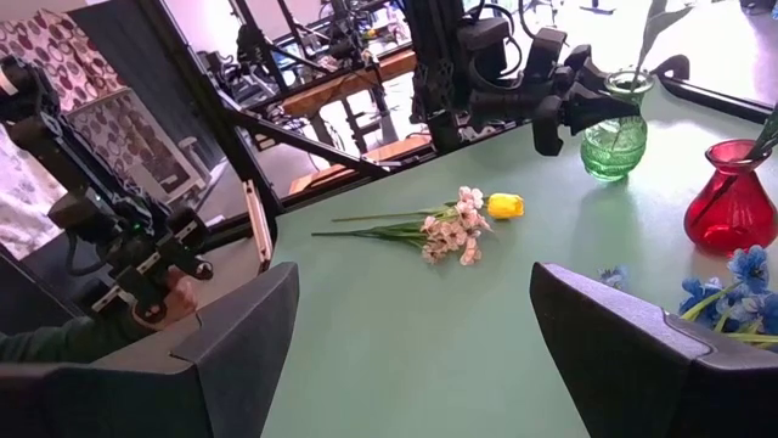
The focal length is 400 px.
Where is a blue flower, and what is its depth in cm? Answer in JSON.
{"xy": [747, 265], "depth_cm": 25.0}
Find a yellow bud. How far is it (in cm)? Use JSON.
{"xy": [506, 205], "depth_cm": 52.0}
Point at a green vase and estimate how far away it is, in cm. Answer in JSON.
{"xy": [614, 139], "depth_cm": 47.5}
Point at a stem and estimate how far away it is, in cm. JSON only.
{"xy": [700, 304], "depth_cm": 27.1}
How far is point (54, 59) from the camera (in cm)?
303.4
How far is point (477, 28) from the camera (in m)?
0.504
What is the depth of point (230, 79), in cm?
193.2
